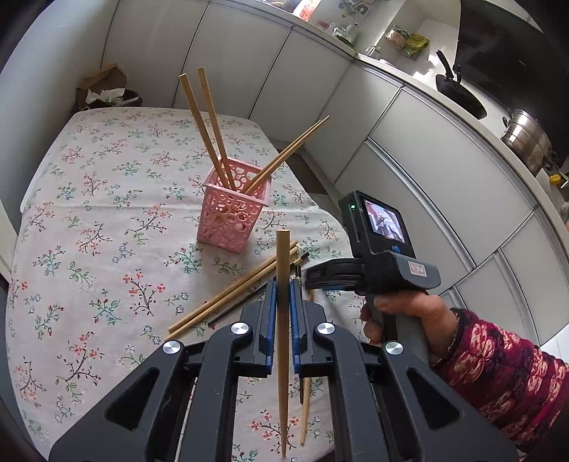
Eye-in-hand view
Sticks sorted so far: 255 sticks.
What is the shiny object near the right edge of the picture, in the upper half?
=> It is a metal cooking pot.
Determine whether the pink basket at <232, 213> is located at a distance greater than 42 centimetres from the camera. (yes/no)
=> No.
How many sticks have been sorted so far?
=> So far, 255 sticks have been sorted.
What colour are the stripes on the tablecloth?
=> No stripes; it's floral.
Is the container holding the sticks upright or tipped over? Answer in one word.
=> Upright
